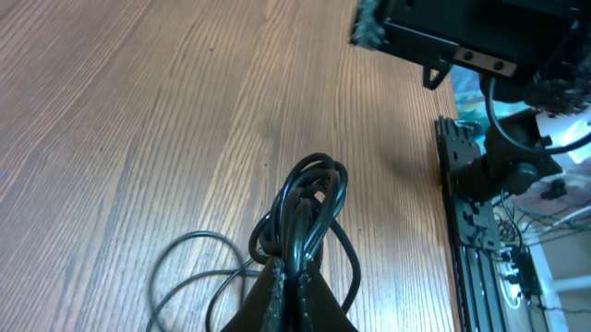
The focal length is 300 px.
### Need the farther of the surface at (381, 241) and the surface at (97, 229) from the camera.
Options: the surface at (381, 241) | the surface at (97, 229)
the surface at (381, 241)

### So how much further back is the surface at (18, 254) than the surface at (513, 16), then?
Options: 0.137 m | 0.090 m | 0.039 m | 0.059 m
0.137 m

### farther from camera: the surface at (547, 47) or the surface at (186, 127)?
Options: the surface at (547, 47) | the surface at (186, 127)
the surface at (186, 127)

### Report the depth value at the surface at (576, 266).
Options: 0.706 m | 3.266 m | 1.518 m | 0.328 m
1.518 m

